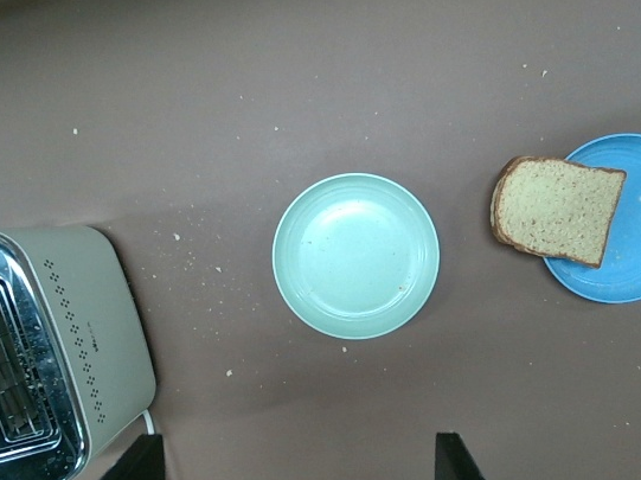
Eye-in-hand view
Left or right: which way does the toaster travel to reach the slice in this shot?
right
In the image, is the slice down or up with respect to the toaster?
up
